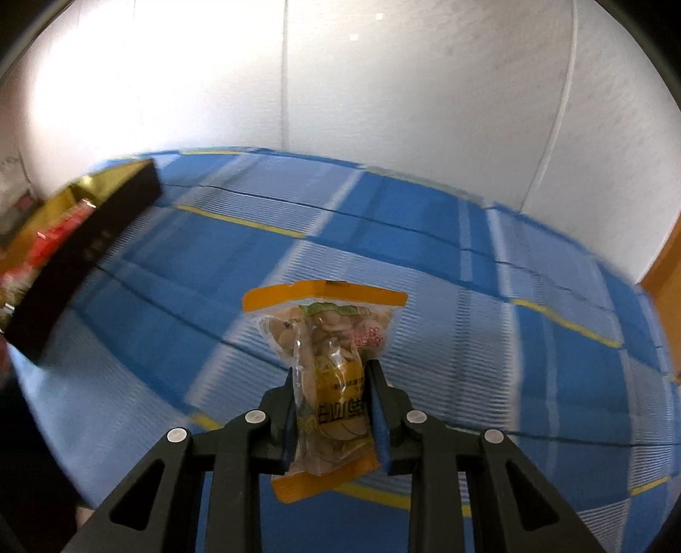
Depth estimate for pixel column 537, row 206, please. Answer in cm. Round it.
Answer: about 29cm
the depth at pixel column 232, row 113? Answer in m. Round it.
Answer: about 0.34m
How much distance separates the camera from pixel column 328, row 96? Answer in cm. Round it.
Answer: about 29cm
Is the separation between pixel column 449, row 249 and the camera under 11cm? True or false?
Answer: false
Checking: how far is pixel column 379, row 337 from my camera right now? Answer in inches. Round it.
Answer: about 4in
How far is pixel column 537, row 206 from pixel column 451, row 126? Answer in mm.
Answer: about 177mm
